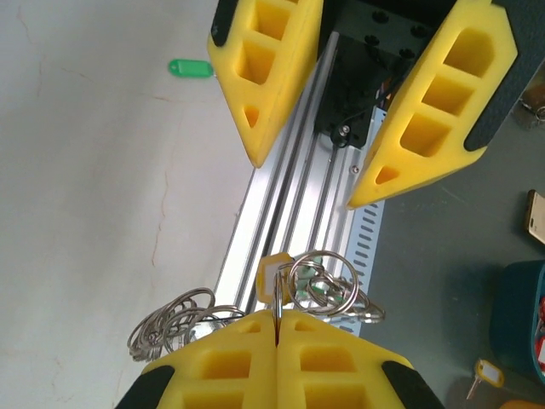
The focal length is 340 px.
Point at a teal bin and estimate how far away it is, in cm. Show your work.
Position in the image: (521, 285)
Edge pixels: (517, 263), (517, 371)
Apparent size = 371 - 263 = 108 px
True size ≈ 13.2 cm
Depth = focal length × true size / apparent size = 340 × 13.2 / 108 = 41.6 cm
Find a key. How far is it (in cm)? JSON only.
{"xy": [487, 372], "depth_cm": 42.3}
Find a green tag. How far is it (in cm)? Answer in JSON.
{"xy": [184, 68], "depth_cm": 36.0}
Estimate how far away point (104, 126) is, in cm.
32.5
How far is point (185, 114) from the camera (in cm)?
35.6
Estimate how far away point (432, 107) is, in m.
0.091
